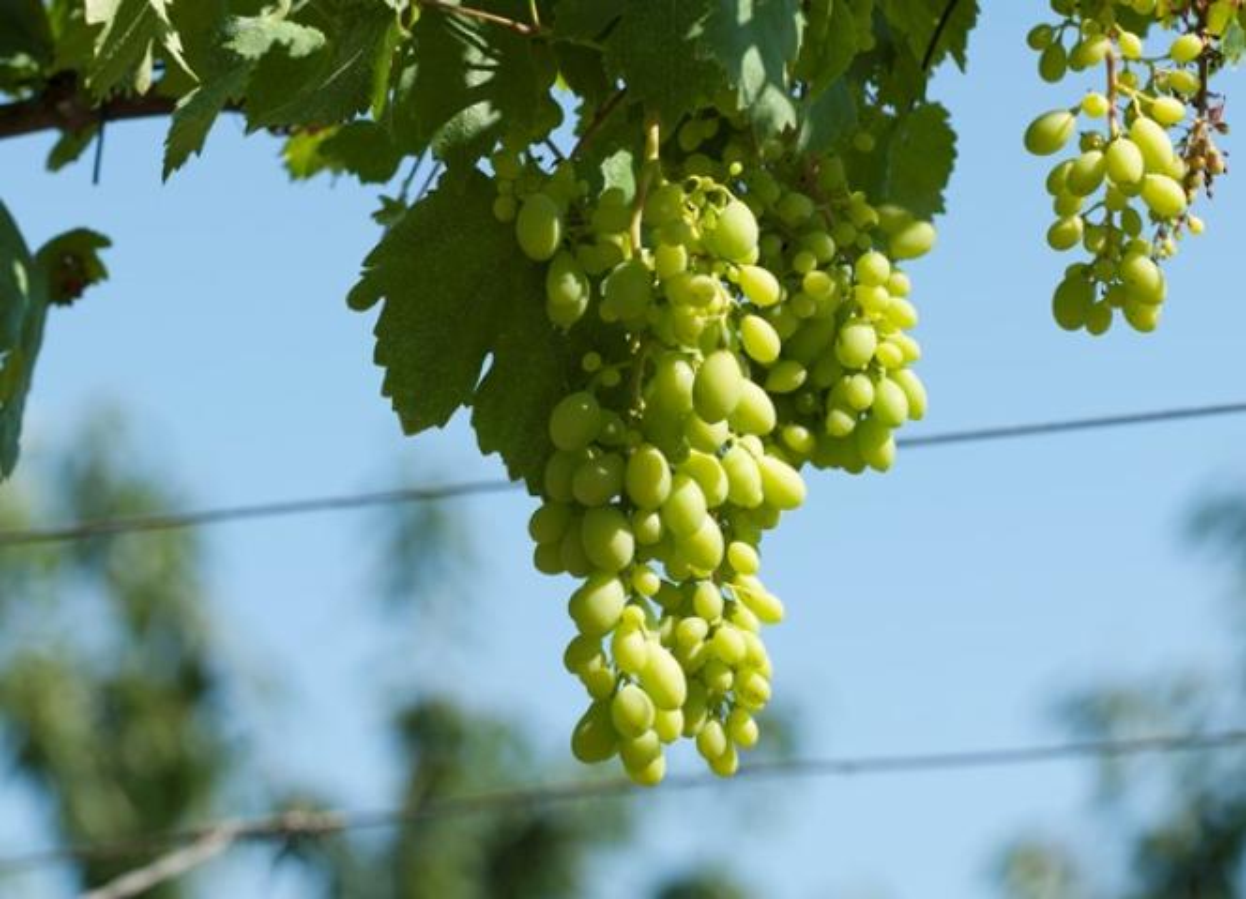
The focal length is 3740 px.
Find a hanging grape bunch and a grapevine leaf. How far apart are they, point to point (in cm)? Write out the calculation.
Hanging grape bunch: pixel (702, 415), depth: about 123.3 cm
Grapevine leaf: pixel (443, 297), depth: about 131.7 cm
Difference in the image plane: about 9.9 cm
Depth difference = 131.7 - 123.3 = 8.4 cm
Distance = sqrt(difference in the image plane^2 + depth difference^2) = sqrt(9.9^2 + 8.4^2) = 13.0 cm
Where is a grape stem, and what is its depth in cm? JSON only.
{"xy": [644, 179], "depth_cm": 126.7}
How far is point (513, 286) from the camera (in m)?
1.315
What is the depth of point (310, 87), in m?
1.301
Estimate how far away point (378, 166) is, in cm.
151.0
